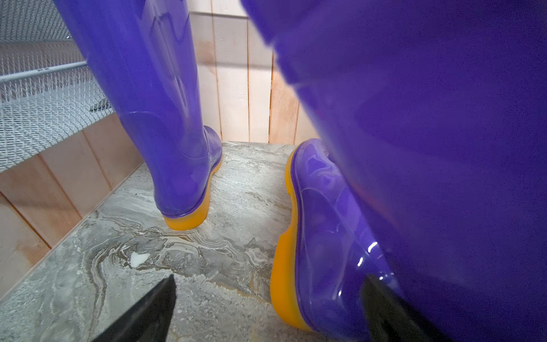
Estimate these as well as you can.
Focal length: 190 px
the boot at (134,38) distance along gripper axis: 4in.
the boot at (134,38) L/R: Left.
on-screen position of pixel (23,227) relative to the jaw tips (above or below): Above.
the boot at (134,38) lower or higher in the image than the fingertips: Higher.
